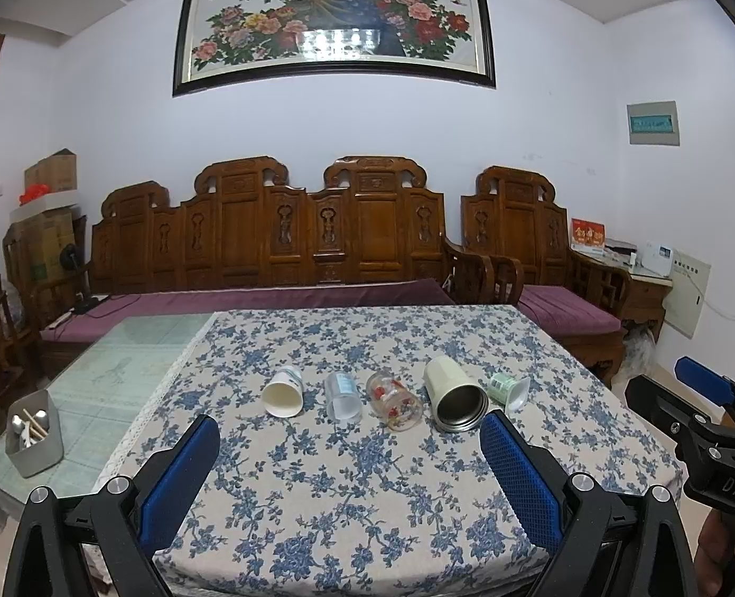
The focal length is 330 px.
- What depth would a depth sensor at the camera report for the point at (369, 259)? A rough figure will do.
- 163 centimetres
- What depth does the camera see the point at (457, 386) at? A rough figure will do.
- 46 centimetres
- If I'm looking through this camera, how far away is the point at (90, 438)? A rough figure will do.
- 39 centimetres
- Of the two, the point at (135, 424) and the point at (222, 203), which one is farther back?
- the point at (222, 203)
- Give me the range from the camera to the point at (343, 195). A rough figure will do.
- 160 centimetres
